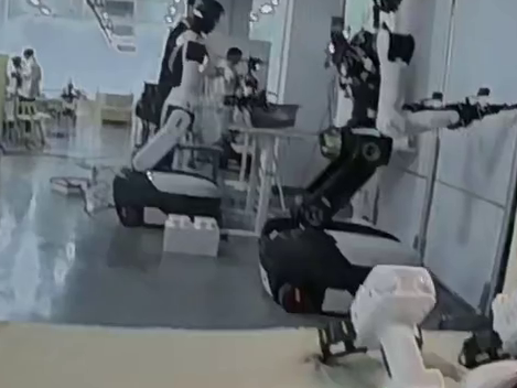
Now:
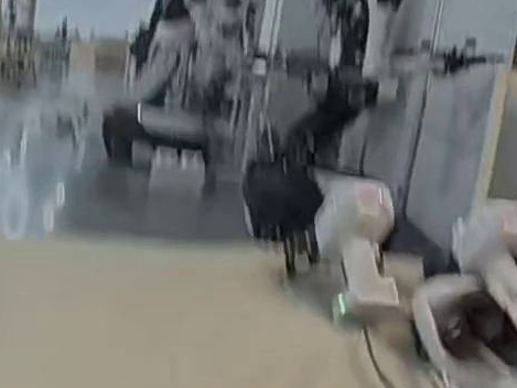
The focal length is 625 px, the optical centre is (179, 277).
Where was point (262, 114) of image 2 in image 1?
[274, 169]
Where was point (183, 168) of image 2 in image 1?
[196, 228]
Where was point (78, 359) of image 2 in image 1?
out of view
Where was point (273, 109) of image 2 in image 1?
[285, 166]
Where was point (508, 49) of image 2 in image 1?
out of view
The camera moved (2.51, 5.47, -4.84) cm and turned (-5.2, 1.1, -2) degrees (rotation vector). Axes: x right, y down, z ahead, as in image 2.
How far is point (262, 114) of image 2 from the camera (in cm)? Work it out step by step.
Match in image 1: (274, 169)
Lens distortion: small
Without the rotation = (274, 169) rotated by (5.2, -1.1, 2) degrees = (268, 113)
Disparity in x = 268 - 262 = 6 px, too small to triangulate
Estimated depth ≈ 425.7 cm
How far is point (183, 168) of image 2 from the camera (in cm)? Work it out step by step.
Match in image 1: (196, 228)
Lens distortion: small
Without the rotation = (196, 228) rotated by (5.2, -1.1, 2) degrees = (187, 171)
Disparity in x = 187 - 183 = 4 px, too small to triangulate
Estimated depth ≈ 354.6 cm
